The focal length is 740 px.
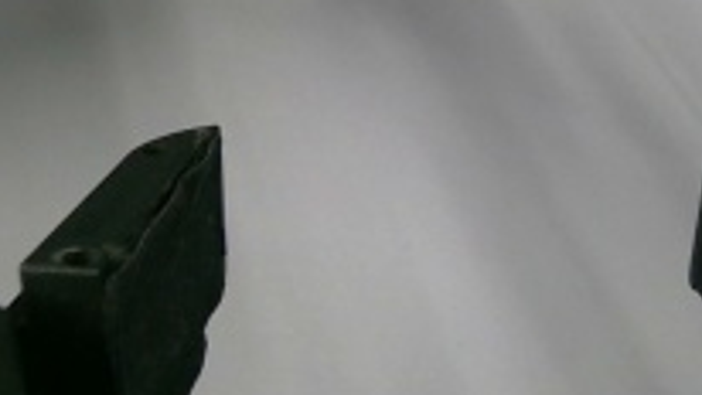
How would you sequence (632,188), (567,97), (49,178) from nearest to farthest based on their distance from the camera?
(632,188) → (567,97) → (49,178)

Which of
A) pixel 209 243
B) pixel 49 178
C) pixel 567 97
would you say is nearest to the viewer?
pixel 209 243

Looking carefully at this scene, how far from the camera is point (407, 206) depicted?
0.249m

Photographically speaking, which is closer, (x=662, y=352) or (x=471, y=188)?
(x=662, y=352)

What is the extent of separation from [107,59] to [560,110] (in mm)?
192

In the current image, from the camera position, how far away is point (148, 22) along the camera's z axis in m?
0.324

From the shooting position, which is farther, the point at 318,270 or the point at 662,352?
the point at 318,270

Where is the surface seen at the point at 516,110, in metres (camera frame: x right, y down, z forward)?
(0.058, -0.030, 0.254)

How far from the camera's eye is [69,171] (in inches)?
11.63

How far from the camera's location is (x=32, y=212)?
29.0cm

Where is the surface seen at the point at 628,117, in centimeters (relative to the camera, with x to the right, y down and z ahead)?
(9.3, -2.7, 24.1)

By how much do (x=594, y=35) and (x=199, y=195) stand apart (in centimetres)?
21.2

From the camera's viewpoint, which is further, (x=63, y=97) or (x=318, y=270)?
(x=63, y=97)

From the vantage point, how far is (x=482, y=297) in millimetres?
227

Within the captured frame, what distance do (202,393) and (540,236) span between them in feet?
0.378

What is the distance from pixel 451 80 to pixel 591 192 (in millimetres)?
67

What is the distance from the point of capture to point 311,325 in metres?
0.239

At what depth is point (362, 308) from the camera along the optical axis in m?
0.237

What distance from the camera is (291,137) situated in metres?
0.275

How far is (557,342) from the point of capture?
0.706 ft

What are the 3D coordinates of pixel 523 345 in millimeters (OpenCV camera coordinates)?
(50, 43, 218)

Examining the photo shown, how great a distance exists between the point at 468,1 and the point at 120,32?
0.504 feet

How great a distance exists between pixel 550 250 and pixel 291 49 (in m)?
0.132
